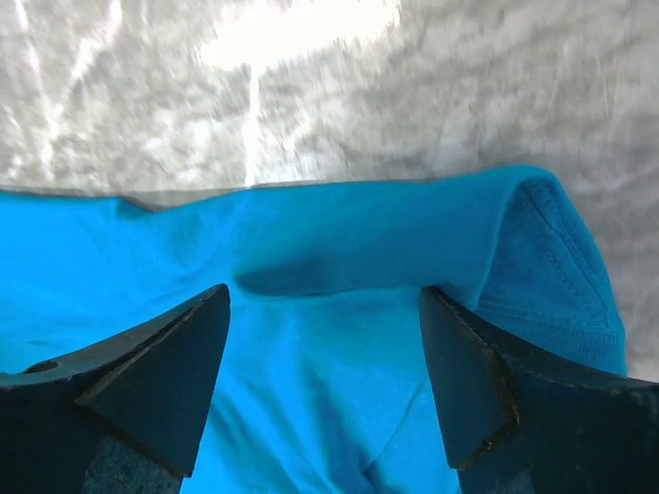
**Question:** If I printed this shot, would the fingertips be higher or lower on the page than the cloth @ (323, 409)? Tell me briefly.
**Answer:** In the shot, the fingertips appear higher than the cloth @ (323, 409).

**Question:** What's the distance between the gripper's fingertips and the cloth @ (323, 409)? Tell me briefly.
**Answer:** The gap between the jaw tips and the cloth @ (323, 409) is about 7.2 cm.

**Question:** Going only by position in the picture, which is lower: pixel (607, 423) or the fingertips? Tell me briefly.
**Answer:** Pixel (607, 423) is lower in the picture.

